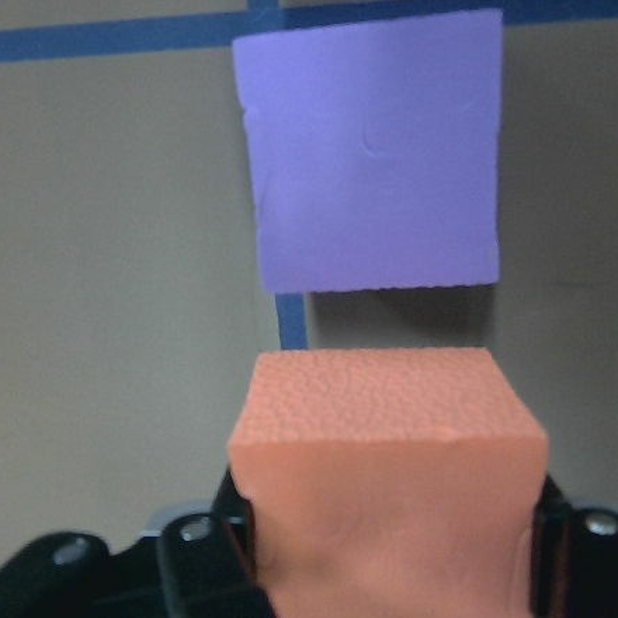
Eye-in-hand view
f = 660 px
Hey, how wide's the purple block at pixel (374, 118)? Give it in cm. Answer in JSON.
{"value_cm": 5.6}
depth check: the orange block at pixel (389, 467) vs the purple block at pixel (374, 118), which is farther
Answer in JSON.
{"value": "purple block"}
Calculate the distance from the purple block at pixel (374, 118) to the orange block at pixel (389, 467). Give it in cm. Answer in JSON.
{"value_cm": 7.6}
